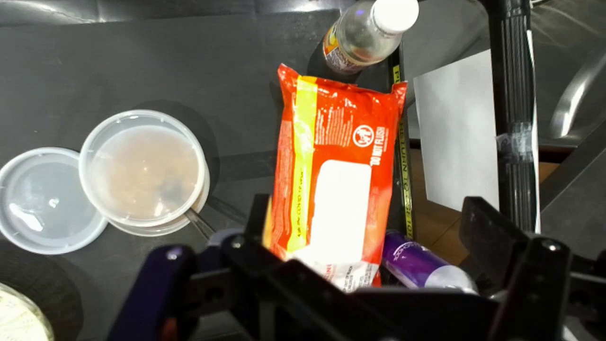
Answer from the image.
Which way would a fan aimed from the loose lid at the purple pump bottle at pixel (426,265) push the air, right or left as seen by the camera?
A. right
B. left
A
Would turning the camera left swing it toward or away from the tub at pixel (142,170)?
A. away from
B. toward
B
When the wrist drifts right in the image from above the purple pump bottle at pixel (426,265), is it going toward or away from the loose lid?
A. toward
B. away from
B
Say the tub at pixel (142,170) is blown leftward. Does it drift toward the middle or the edge of the image?
A. the middle
B. the edge
B
